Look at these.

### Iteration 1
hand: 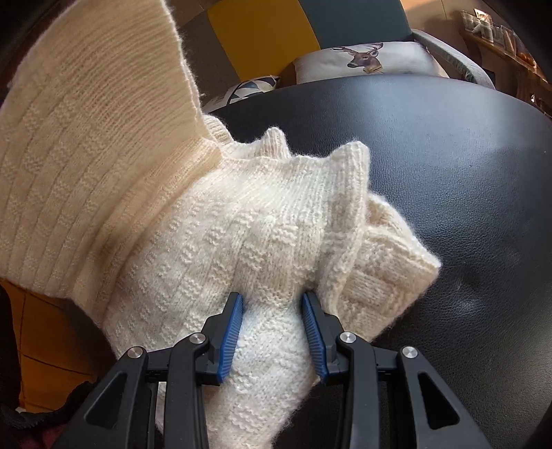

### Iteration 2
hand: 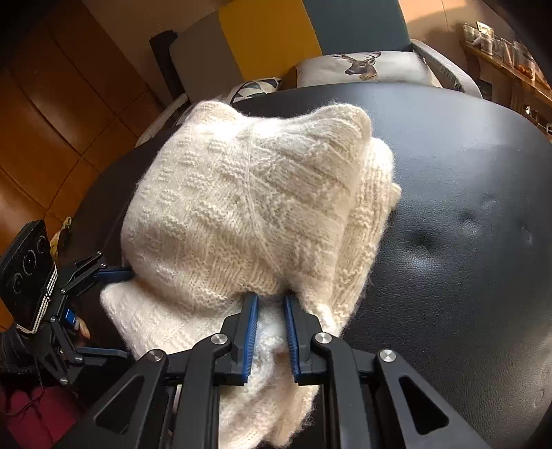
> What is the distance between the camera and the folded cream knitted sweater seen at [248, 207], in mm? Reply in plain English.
It's roughly 113 millimeters from the lens.
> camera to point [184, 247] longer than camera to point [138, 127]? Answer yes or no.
No
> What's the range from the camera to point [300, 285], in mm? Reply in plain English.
Around 104 millimeters.
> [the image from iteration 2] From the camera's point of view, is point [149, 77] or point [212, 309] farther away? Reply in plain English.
Point [149, 77] is further.
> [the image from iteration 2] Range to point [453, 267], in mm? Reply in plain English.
108 millimeters from the camera.
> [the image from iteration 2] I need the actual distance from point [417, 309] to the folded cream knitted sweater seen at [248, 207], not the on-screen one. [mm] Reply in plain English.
Approximately 123 millimeters.
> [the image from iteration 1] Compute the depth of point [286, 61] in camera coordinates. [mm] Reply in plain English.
619 millimeters.
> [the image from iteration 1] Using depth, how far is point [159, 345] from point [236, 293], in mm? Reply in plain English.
70 millimeters
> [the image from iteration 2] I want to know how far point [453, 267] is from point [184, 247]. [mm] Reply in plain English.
Roughly 182 millimeters.
